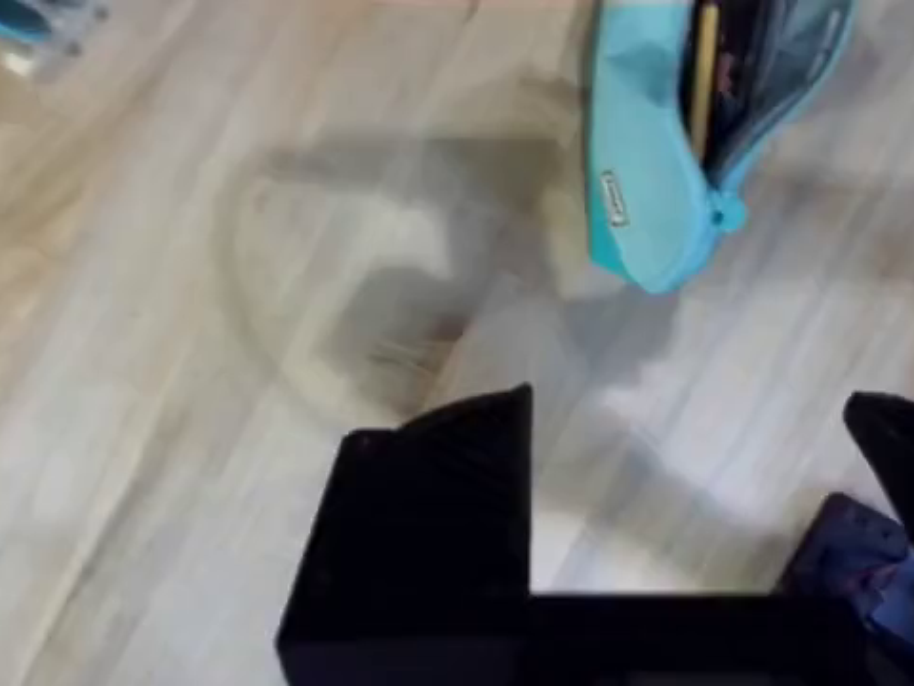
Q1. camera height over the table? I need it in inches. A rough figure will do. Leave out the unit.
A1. 18

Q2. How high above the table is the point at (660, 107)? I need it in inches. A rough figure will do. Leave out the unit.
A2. 4

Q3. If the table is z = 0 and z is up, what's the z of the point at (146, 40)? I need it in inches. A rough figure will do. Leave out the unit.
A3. 0

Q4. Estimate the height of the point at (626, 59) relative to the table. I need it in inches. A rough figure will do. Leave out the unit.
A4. 3

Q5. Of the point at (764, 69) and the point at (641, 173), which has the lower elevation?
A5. point at (764, 69)

